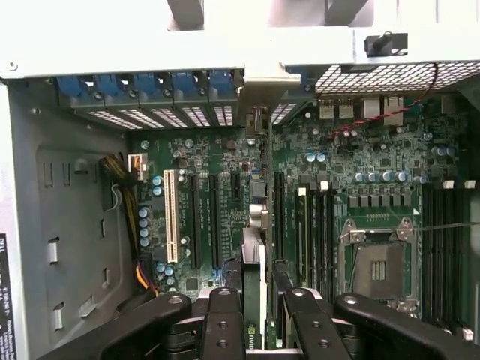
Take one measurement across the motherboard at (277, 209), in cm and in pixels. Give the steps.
Physical span: about 31.2 cm
Opposite edges: (138, 211), (465, 207)
Span in the image = sqrt((465 - 138)^2 + (211 - 207)^2) = 327 px
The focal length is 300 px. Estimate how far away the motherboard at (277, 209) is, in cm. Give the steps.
Distance = focal length * physical span / span in the image = 300 * 31.2 / 327 = 28.6 cm
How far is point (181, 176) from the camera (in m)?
0.273
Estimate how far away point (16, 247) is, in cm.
13.7
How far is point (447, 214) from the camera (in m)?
0.282
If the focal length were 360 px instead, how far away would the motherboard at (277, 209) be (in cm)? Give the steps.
Distance = focal length * physical span / span in the image = 360 * 31.2 / 327 = 34.3 cm
